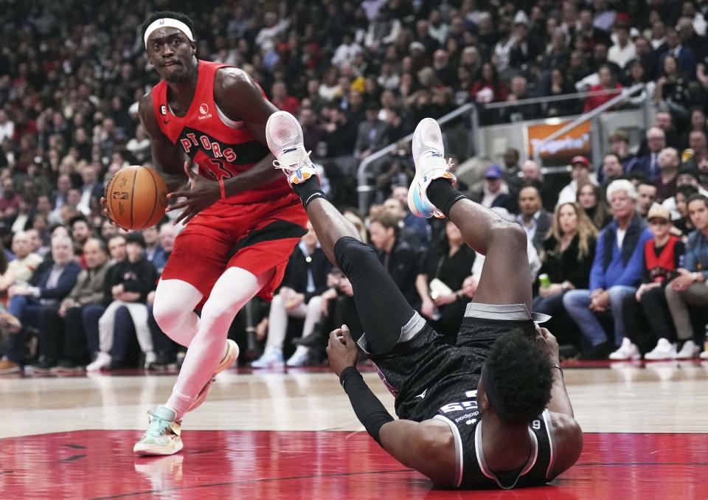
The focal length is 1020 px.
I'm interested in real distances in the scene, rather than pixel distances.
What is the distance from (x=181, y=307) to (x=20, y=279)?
302 inches

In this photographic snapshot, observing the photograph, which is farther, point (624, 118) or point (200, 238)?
point (624, 118)

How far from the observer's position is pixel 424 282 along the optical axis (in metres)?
8.70

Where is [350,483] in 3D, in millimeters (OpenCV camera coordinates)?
(-10, 691, 3010)

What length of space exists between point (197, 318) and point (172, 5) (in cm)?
1662

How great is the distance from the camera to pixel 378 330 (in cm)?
312

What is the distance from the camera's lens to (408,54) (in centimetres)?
1420

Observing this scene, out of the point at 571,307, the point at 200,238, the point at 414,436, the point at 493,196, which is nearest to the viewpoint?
the point at 414,436

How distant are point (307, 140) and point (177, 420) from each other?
9650mm

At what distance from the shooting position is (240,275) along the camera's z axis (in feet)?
13.0

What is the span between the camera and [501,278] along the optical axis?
3186 millimetres

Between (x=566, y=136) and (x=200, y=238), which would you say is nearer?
(x=200, y=238)

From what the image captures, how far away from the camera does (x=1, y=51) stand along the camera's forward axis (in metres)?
20.8

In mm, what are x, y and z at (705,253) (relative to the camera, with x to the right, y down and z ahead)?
(2673, 25, 7730)

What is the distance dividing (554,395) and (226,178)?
184cm

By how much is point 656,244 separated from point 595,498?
18.7 ft

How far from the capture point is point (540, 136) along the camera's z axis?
10.7 metres

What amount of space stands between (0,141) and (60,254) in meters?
8.10

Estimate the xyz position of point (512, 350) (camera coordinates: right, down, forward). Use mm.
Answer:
(412, 261, 2633)

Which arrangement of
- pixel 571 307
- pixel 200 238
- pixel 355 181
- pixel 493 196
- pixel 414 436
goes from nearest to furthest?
1. pixel 414 436
2. pixel 200 238
3. pixel 571 307
4. pixel 493 196
5. pixel 355 181

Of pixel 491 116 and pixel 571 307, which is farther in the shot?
pixel 491 116

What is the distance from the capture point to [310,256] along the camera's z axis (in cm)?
950

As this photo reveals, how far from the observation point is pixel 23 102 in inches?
746
